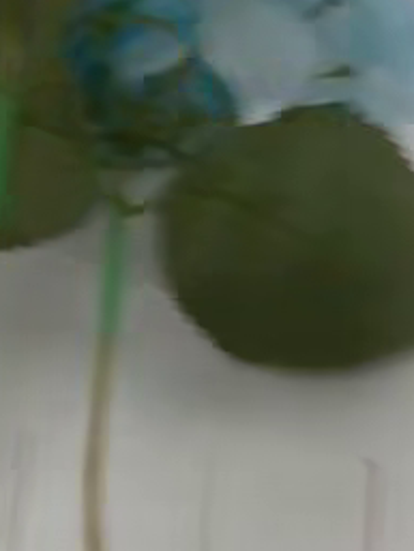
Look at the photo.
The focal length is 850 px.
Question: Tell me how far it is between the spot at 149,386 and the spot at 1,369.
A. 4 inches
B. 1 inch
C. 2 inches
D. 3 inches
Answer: C

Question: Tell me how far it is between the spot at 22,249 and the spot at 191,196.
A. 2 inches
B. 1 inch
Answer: A

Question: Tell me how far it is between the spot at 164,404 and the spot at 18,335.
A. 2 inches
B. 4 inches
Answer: A

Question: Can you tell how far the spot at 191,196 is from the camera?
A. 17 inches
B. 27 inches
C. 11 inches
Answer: C

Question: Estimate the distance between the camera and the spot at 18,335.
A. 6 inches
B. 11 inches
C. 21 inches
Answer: B

